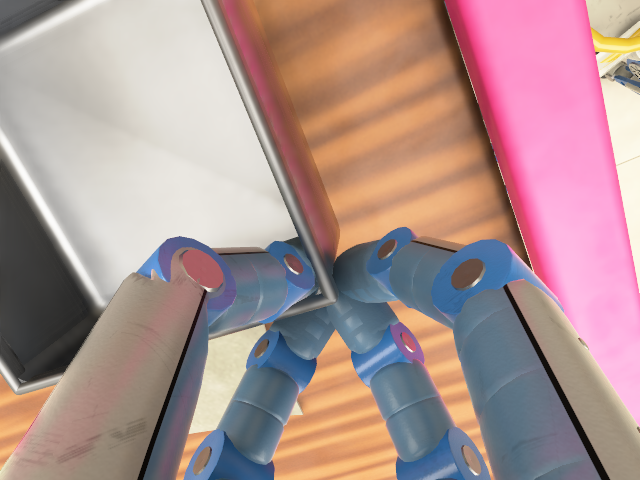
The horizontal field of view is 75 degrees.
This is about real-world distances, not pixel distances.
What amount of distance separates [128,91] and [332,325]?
0.113m

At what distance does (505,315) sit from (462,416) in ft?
0.957

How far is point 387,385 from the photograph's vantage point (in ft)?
0.382

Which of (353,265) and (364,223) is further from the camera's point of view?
(364,223)

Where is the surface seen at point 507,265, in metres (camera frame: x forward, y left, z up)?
(0.072, -0.032, -0.004)

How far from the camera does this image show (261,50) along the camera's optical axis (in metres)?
0.125

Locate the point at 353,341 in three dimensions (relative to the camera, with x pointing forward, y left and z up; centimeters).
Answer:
(12.6, -1.0, -3.1)

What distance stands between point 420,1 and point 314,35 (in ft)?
0.157

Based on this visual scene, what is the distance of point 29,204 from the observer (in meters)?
0.170

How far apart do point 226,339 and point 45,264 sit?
134 mm

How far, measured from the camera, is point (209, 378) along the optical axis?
298mm

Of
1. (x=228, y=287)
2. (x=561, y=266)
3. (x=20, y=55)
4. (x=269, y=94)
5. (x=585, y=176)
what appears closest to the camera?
(x=228, y=287)

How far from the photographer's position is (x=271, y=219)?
6.45 inches

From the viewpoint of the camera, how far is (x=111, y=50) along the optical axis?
14.9 cm

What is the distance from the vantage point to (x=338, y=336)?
279mm

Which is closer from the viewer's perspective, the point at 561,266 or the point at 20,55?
the point at 20,55

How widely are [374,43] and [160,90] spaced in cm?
9.7

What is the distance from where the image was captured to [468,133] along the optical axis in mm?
208

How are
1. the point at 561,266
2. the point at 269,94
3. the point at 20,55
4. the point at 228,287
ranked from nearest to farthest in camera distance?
the point at 228,287 < the point at 269,94 < the point at 20,55 < the point at 561,266

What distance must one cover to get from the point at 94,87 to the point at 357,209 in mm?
135

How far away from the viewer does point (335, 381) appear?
0.986ft

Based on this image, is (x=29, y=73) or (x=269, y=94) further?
(x=29, y=73)

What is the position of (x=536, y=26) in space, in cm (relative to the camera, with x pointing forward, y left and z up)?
(15.6, -8.1, 8.0)
